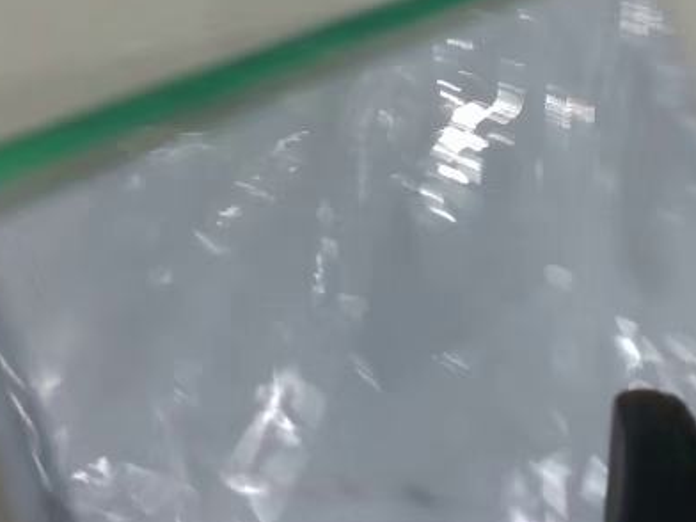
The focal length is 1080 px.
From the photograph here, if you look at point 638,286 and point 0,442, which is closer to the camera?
point 0,442

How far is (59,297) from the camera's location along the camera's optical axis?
0.31 m

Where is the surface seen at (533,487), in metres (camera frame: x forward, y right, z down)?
(0.388, 0.066, 0.081)

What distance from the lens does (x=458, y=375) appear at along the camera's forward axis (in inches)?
14.89

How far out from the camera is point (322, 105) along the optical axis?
0.36 metres

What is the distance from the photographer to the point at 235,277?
342 millimetres

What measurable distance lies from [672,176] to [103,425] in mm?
235

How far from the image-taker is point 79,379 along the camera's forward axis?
12.39 inches

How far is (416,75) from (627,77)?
0.09m

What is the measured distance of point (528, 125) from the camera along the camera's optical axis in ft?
1.30

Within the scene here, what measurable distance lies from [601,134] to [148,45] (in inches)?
6.82

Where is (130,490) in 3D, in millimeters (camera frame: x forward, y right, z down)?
(320, -61, 65)

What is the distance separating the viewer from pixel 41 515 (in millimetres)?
309

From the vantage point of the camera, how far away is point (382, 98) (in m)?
0.37

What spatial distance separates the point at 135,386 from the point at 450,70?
154mm

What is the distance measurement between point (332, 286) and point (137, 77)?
90mm

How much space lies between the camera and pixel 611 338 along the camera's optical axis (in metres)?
0.41

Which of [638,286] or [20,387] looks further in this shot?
[638,286]

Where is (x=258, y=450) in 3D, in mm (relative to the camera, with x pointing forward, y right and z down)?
(340, -27, 58)

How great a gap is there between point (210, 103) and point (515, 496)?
0.17 meters
